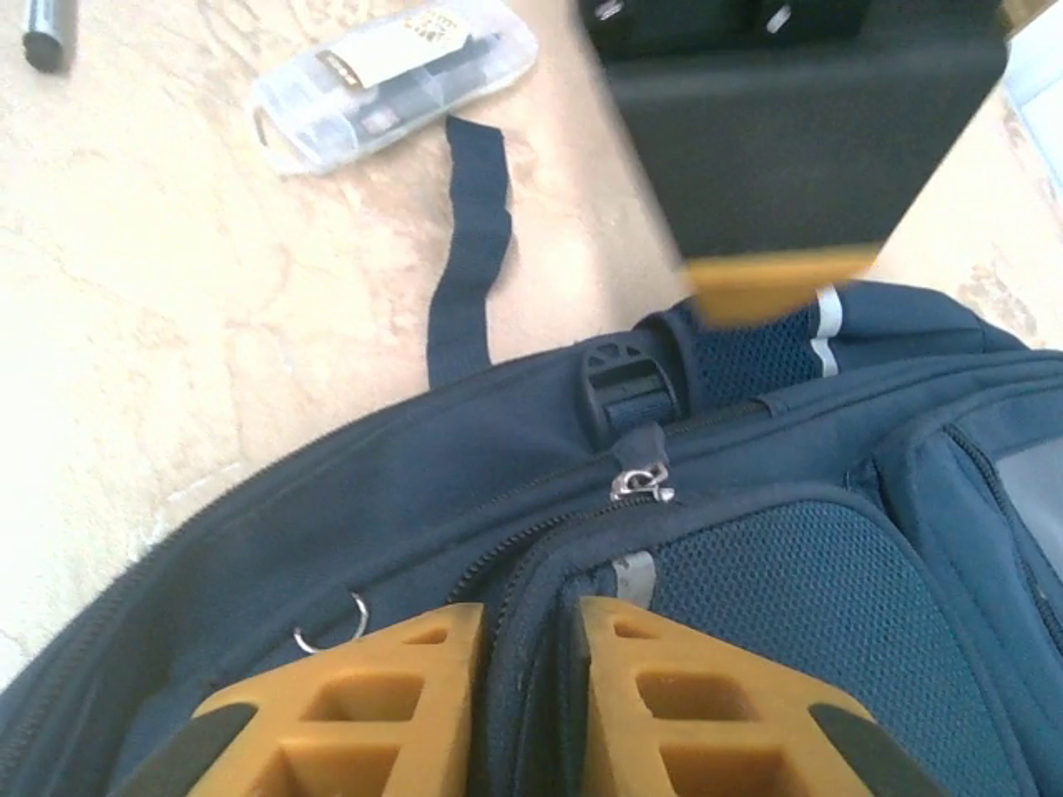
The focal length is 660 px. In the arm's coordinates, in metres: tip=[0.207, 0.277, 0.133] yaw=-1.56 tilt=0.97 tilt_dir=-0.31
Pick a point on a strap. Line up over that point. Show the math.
Strap: pixel (470, 248)
Where the gripper would land: (532, 630)
Offset right in the picture ≈ 0.024 m (as if seen from straight overhead; perspective puts the point's pixel left of the landing spot)
Offset up in the picture ≈ 0.152 m
Picture right, in the arm's axes = (cos(yaw), sin(yaw)) = (cos(-1.56), sin(-1.56)) = (0.011, -1.000)
Picture up, in the arm's axes = (-sin(yaw), cos(yaw)) = (1.000, 0.011)
Move = offset right × picture right + offset up × picture up = 0.024 × (0.011, -1.000) + 0.152 × (1.000, 0.011) = (0.152, -0.022) m
Target = tip + move = (0.207, 0.277) + (0.152, -0.022) = (0.359, 0.255) m
Distance to move = √(0.152² + (-0.022)²) = 0.154 m
Lined up before moving (within 0.02 m)? 0.154 ≥ 0.02, so no
